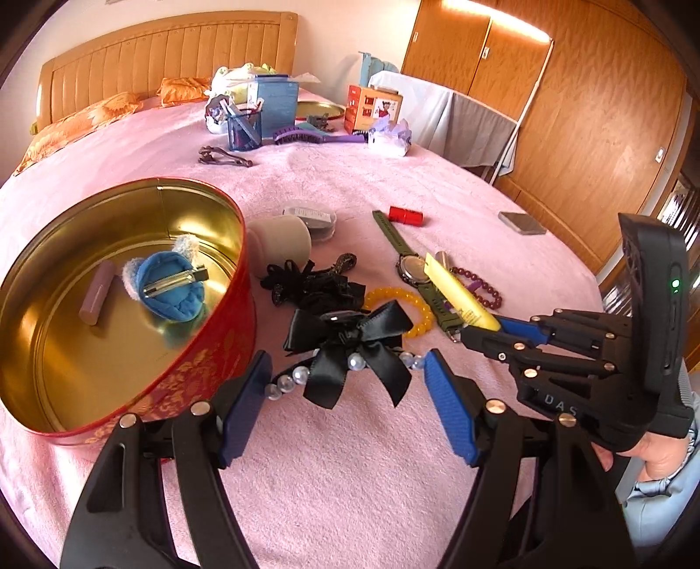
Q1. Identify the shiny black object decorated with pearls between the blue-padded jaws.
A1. It is a black bow hair accessory with pearl-like beads.

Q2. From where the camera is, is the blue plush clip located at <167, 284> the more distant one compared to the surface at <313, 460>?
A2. yes

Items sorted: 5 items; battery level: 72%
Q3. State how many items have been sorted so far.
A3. 5 items have been sorted.

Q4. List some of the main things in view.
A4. Round tin, bow, bracelets, watch, hairbrush, pillows, pen holder, wardrobe, bed

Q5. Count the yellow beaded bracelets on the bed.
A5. One

